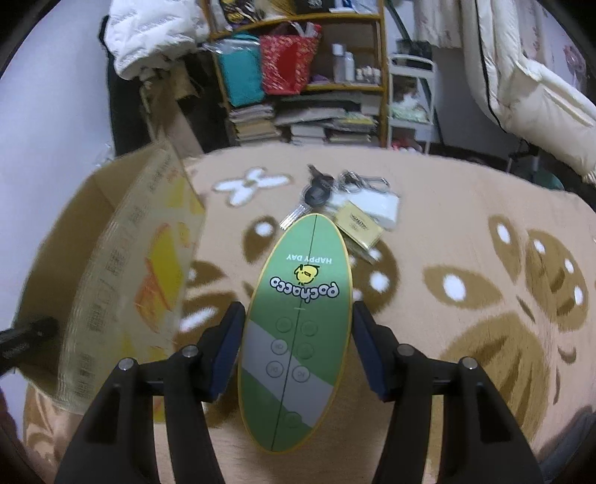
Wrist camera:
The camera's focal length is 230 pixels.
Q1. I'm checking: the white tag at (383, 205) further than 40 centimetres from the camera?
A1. No.

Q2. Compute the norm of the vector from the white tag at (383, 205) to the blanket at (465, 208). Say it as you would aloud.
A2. Twelve centimetres.

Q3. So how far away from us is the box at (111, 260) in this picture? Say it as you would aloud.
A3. Ten centimetres.

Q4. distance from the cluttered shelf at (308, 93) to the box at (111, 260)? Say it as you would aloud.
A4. Ninety-six centimetres.

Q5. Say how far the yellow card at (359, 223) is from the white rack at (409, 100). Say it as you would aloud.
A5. Eighty-seven centimetres.

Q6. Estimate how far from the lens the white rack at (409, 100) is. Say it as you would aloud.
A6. Seventy-two centimetres.

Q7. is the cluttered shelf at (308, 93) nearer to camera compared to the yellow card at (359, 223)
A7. No.

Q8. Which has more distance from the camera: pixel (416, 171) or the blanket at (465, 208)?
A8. Pixel (416, 171).

